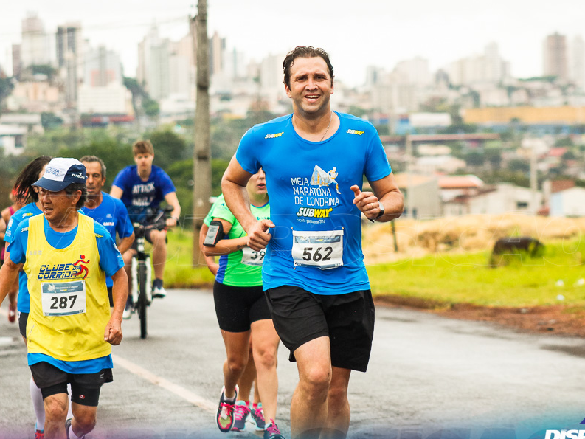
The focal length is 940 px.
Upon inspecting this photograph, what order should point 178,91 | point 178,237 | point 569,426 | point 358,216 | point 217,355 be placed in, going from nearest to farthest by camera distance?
point 358,216 → point 569,426 → point 217,355 → point 178,237 → point 178,91

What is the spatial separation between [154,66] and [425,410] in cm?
7110

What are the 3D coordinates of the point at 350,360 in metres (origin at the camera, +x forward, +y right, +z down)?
(4.92, 0.30, 0.74)

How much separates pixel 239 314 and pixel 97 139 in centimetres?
4704

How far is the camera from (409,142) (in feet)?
226

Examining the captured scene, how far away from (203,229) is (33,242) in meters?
1.91

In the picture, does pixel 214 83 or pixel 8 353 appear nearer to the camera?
pixel 8 353

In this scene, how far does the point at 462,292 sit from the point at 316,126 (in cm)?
1334

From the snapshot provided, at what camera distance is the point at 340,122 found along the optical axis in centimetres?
500

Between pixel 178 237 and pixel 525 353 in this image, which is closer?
pixel 525 353

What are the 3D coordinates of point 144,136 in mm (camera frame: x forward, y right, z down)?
(56295, -8892, -5002)

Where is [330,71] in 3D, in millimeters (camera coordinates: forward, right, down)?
(5046, 207, -801)

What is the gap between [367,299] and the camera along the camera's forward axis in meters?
4.97

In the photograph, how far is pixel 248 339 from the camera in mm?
6670

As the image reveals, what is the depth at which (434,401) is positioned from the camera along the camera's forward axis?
7758 mm

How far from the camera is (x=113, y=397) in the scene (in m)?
8.06

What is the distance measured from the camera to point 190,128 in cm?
4823

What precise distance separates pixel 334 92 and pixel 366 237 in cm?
2362

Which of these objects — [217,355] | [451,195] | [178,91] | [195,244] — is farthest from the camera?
[178,91]

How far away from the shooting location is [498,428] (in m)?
6.55

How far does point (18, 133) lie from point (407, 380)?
163ft

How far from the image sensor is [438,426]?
266 inches

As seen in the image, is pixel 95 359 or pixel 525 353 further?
pixel 525 353
